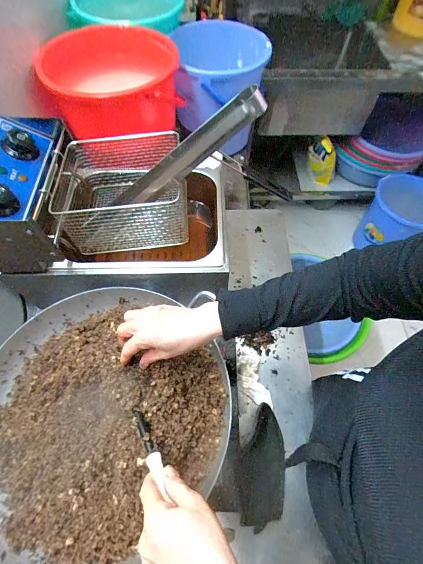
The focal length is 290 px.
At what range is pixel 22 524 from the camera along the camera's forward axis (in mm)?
376

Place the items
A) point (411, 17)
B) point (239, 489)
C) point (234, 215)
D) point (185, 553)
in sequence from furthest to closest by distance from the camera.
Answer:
point (411, 17) → point (234, 215) → point (239, 489) → point (185, 553)

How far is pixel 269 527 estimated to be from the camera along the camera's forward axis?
0.47 metres

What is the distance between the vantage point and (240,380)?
565mm

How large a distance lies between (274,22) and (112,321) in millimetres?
1875

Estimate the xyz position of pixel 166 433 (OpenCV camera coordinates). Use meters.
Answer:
(-0.059, 0.199, 0.379)

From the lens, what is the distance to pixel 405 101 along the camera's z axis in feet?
3.89

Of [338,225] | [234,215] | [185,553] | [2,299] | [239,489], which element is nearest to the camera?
[185,553]

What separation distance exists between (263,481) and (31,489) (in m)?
0.35

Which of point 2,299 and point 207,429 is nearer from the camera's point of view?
point 207,429

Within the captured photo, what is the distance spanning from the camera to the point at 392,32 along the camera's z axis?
107.2 cm

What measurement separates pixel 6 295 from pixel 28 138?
0.28m

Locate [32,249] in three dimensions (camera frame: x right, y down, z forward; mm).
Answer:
(-277, -50, 443)

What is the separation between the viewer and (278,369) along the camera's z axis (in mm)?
595

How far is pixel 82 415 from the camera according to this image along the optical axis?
0.43m

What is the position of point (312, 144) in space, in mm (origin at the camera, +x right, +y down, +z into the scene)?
(490, -669, 1398)

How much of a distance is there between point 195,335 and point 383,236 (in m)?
1.50

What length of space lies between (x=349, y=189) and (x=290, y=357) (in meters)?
1.32

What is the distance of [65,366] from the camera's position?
429 mm

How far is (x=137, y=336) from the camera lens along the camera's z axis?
34.7 centimetres

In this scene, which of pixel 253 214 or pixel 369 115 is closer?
pixel 253 214

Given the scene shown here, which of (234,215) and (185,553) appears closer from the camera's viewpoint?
(185,553)

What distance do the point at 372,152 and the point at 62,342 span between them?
159.3 centimetres
